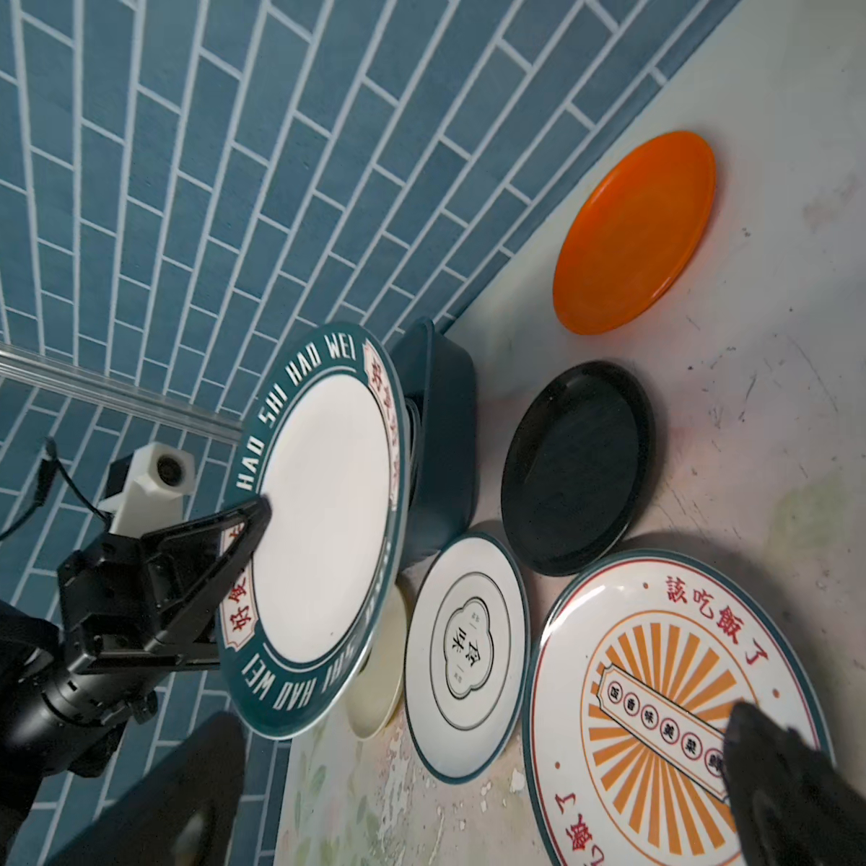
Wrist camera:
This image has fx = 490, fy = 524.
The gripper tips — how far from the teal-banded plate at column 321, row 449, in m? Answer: 0.19 meters.
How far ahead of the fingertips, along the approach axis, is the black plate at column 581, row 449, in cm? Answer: 27 centimeters.
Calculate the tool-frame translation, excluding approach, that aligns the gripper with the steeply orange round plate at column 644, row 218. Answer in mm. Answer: Right: 140 millimeters and up: 69 millimeters.
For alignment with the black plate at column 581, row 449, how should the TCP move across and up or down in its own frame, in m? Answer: Right: 0.09 meters and down: 0.08 meters.
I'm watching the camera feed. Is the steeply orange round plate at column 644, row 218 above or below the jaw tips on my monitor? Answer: Above.
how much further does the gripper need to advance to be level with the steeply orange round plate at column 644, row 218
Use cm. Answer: 36 centimeters.
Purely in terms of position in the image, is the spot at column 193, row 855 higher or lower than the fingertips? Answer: Lower.
